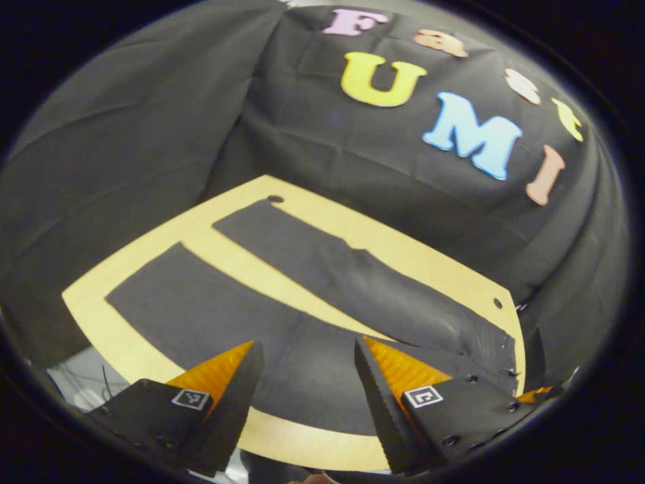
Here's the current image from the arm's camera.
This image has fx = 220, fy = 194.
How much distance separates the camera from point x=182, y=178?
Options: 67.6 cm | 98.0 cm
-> 98.0 cm
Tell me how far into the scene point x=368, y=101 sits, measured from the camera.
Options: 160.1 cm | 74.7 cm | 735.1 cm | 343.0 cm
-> 74.7 cm
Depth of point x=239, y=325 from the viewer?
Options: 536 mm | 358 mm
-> 358 mm
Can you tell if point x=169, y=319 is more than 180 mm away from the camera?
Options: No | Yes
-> Yes
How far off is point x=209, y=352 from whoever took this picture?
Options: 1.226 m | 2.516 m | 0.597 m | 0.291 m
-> 0.291 m
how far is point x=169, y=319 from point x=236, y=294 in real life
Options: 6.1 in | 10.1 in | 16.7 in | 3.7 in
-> 6.1 in
